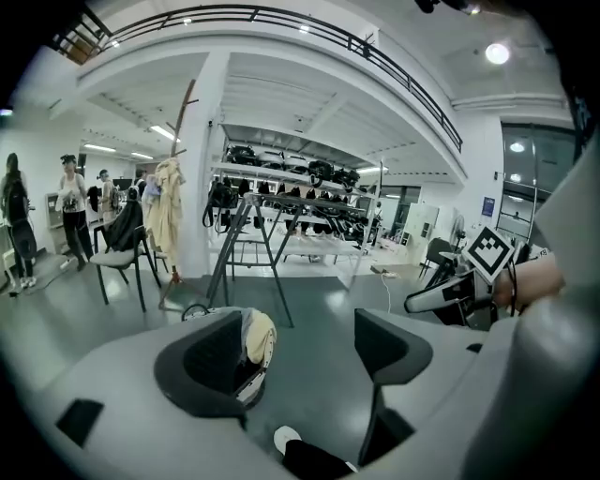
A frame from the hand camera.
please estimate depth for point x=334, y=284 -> 169.8 cm
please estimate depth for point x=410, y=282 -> 201.0 cm
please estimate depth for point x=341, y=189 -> 156.0 cm
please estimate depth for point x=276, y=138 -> 138.7 cm
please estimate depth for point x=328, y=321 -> 110.7 cm
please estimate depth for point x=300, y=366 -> 70.4 cm
